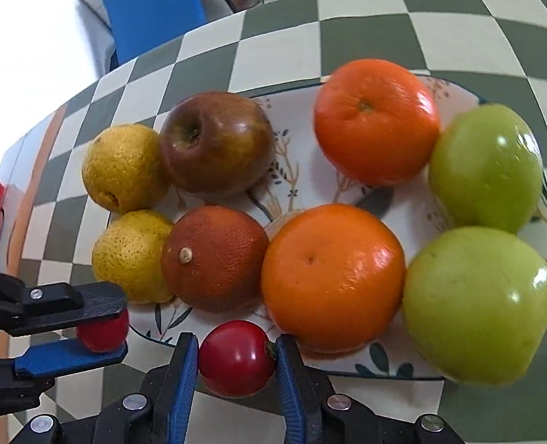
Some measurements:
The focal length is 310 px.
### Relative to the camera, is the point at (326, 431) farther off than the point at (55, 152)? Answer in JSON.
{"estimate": false}

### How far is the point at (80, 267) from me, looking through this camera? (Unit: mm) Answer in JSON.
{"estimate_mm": 250}

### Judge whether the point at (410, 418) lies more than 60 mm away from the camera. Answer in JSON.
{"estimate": true}

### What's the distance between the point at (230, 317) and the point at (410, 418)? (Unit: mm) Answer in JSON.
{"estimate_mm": 111}

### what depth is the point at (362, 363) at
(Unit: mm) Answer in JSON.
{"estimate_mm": 118}

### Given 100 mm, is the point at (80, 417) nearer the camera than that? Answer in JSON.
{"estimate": false}

